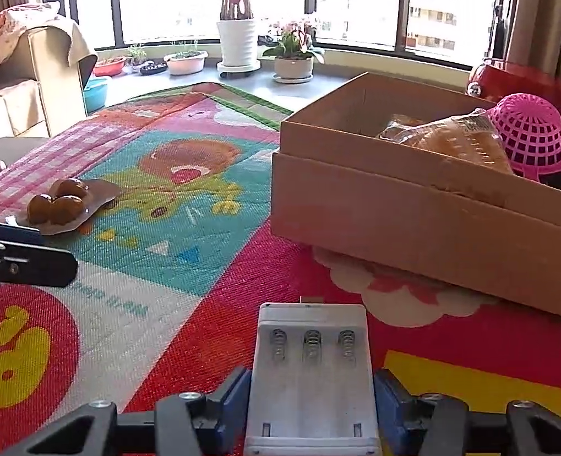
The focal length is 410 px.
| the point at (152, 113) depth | 46.6 centimeters |
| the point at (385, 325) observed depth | 19.1 centimeters |
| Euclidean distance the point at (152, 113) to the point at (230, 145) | 15.5 centimeters |
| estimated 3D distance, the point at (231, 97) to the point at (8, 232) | 35.9 centimeters |
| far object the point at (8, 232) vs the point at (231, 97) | the point at (231, 97) |
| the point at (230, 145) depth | 37.4 centimeters |
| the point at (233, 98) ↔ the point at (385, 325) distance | 39.2 centimeters |
